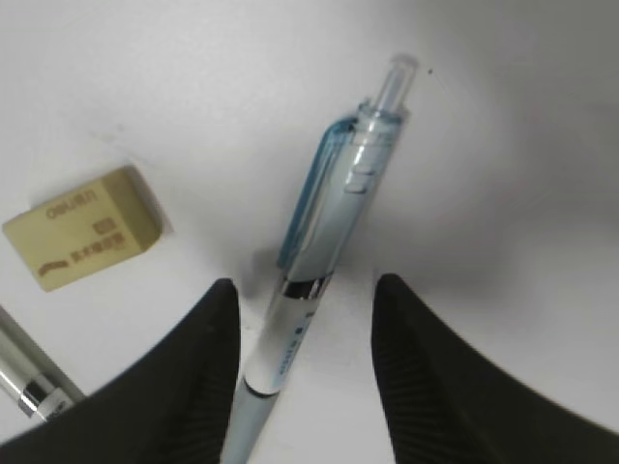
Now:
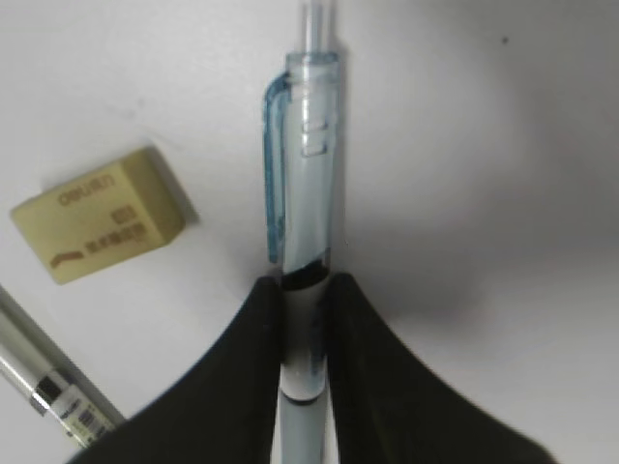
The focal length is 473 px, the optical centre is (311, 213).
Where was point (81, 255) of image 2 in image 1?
[66, 264]
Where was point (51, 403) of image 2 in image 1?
[38, 405]
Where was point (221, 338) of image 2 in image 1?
on the gripper
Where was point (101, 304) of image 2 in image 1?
[84, 311]
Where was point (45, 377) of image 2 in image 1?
[33, 380]
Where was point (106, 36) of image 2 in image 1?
[89, 69]
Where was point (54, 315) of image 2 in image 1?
[41, 322]
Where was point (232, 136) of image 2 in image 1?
[202, 155]
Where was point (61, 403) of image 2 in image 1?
[47, 405]
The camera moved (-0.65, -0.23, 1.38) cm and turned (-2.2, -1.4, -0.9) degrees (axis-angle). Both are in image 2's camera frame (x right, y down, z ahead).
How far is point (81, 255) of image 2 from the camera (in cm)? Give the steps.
Same point in image 1: (66, 264)
Lens distortion: small
Corrected for the turn = (66, 264) rotated by (2.2, 1.4, 0.9) degrees = (81, 241)
Shift in y = 241 − 255 = -14 px
Pixels from centre = 241 − 213 = 28 px
Depth = (focal length × move down − pixels from centre × move ahead) / shift = (473 × (-0.23) − 28 × 1.38) / (-14) = (-108.79 − 38.64) / (-14) = -147.43 / (-14) = 10.5 cm
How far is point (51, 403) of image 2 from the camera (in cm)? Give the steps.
Same point in image 1: (38, 405)
Lens distortion: small
Corrected for the turn = (38, 405) rotated by (2.2, 1.4, 0.9) degrees = (54, 378)
Shift in y = 378 − 403 = -25 px
Pixels from centre = 378 − 213 = 165 px
Depth = (focal length × move down − pixels from centre × move ahead) / shift = (473 × (-0.23) − 165 × 1.38) / (-25) = (-108.79 − 227.7) / (-25) = -336.49 / (-25) = 13.5 cm
